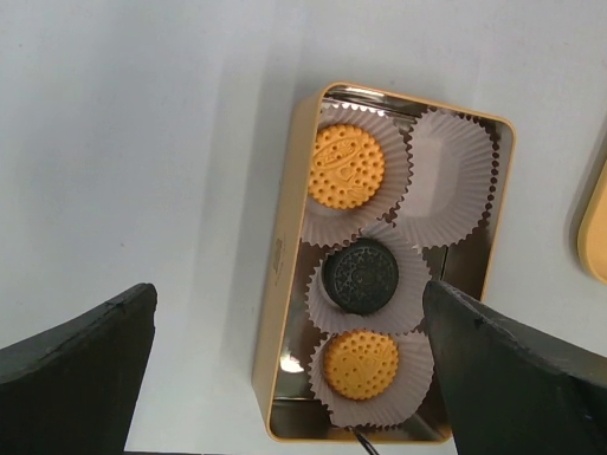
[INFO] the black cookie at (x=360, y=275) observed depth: 11 inches
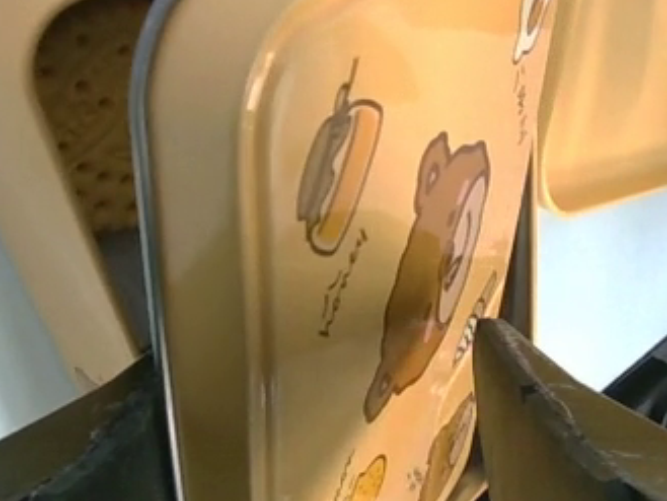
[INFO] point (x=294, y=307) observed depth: 4 inches
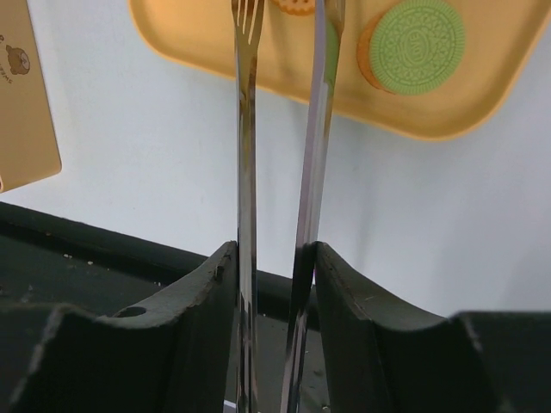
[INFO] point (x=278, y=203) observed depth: 9 inches
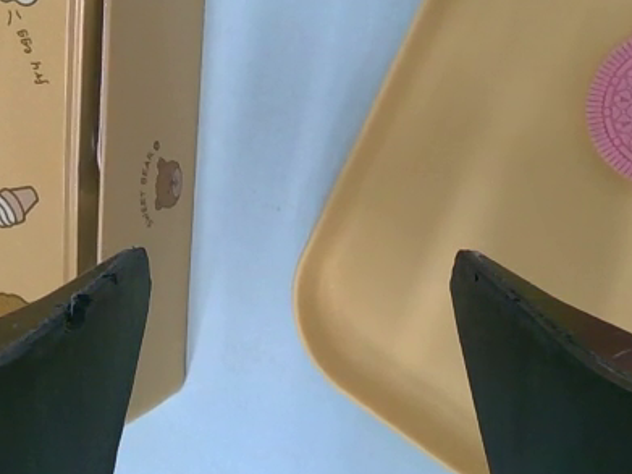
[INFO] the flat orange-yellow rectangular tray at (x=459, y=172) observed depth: 8 inches
